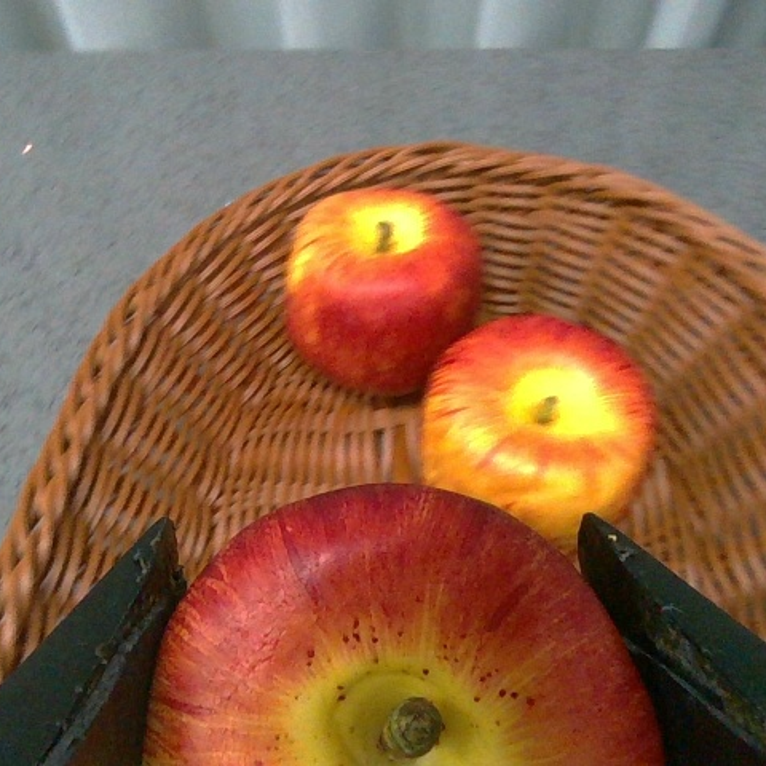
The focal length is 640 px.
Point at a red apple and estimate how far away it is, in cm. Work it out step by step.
Location: (536, 407)
Edges: (434, 370), (644, 471)
Apparent size = sqrt((644 - 434)^2 + (471 - 370)^2) = 233 px
Real size ≈ 6.2 cm
Distance = focal length * real size / apparent size = 640 * 6.2 / 233 = 17.0 cm
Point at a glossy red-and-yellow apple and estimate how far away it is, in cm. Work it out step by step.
Location: (377, 623)
Edges: (168, 625), (613, 625)
Apparent size = 613 - 168 = 445 px
Real size ≈ 5.5 cm
Distance = focal length * real size / apparent size = 640 * 5.5 / 445 = 7.9 cm
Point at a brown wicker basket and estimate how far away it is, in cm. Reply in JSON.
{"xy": [197, 422], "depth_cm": 23.5}
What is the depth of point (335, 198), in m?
0.224
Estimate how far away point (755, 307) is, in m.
0.202
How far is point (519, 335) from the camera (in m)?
0.184
